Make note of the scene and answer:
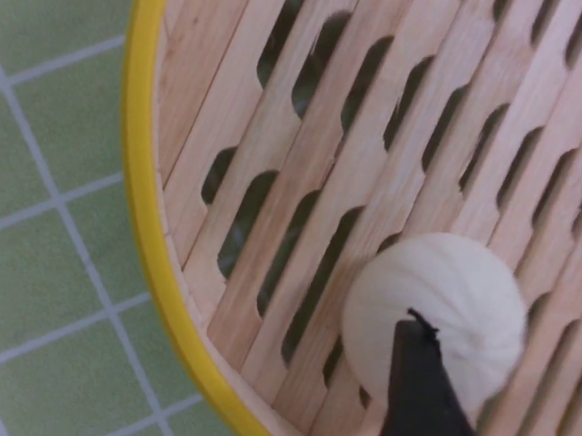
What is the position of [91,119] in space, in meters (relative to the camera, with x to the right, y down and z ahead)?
(-0.065, -0.032, 0.184)

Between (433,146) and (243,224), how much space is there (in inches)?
2.57

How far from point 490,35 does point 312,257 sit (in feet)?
0.296

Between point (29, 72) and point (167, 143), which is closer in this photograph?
point (167, 143)

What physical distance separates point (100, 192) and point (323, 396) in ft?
0.323

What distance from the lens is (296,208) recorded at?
0.171 m

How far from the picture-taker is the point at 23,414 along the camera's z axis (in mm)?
187

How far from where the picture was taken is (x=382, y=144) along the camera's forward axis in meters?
0.172

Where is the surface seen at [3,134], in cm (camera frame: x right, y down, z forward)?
(-9.1, -2.7, 18.0)

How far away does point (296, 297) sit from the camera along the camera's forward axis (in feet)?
0.556

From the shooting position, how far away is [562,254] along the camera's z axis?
0.607 ft

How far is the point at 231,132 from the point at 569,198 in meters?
0.114

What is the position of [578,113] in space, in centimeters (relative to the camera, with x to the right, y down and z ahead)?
(9.5, -3.5, 18.2)

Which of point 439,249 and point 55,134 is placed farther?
point 55,134

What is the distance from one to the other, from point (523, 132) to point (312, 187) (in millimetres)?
72

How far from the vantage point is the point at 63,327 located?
0.613ft

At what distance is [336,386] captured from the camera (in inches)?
6.81

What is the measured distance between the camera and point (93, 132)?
184 millimetres

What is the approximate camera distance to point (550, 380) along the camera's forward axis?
185mm
